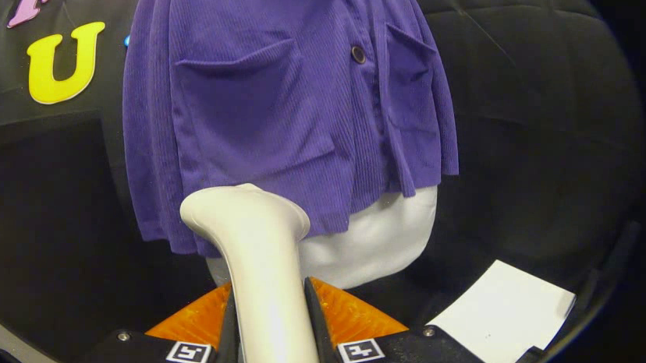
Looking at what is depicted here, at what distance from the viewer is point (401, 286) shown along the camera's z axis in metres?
1.004

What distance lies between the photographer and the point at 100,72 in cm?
49.2

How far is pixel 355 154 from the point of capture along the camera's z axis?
25.6 cm

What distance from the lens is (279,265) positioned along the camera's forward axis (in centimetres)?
12.4

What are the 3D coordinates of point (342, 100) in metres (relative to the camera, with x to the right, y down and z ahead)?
(0.021, -0.092, 0.242)

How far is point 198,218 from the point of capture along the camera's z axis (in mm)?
149

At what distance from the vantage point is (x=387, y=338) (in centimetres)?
7.3

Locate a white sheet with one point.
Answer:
(504, 325)

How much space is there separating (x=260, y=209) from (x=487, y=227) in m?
0.782

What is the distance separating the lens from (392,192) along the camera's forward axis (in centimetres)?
28.8

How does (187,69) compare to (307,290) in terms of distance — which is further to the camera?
(187,69)

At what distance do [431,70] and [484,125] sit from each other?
457 mm

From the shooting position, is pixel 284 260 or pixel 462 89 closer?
pixel 284 260

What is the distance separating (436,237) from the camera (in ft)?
2.802

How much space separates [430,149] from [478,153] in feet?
1.503

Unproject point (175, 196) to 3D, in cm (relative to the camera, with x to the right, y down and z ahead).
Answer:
(-13.9, 1.8, 21.3)

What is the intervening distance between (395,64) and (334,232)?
0.741 feet
